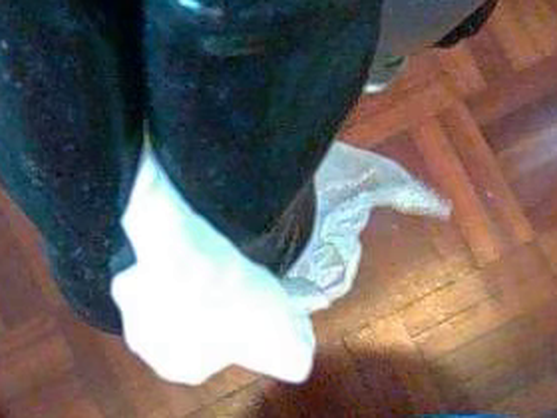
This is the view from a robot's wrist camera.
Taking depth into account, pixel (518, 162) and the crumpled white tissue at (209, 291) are 625 mm apart.
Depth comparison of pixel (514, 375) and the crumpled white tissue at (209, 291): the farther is pixel (514, 375).
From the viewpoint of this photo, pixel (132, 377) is 630 mm away.
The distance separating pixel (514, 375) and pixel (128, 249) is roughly 620 mm.
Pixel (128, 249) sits 66 mm from the camera.
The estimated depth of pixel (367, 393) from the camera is 632 mm.
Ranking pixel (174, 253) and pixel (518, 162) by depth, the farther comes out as pixel (518, 162).
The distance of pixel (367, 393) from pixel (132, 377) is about 187 mm.
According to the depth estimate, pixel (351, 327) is 638 mm from the camera.
